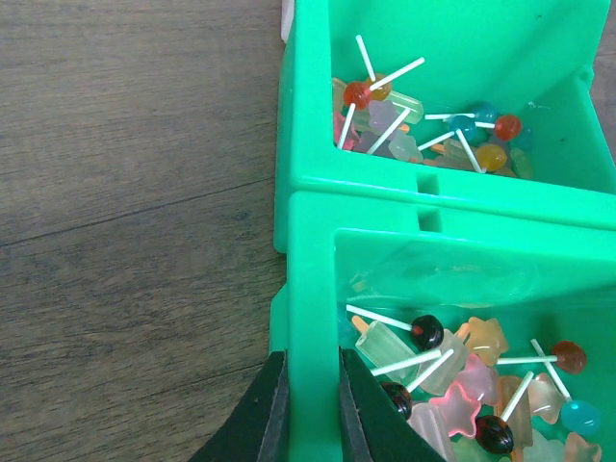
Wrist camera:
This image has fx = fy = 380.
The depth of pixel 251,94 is 19.0 cm.
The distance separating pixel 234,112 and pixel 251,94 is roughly 1.5 cm.
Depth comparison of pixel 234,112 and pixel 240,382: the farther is pixel 234,112.
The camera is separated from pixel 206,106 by 18.1 cm.
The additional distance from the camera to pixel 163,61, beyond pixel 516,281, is 5.6 cm.
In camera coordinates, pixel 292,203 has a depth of 8.5 cm.
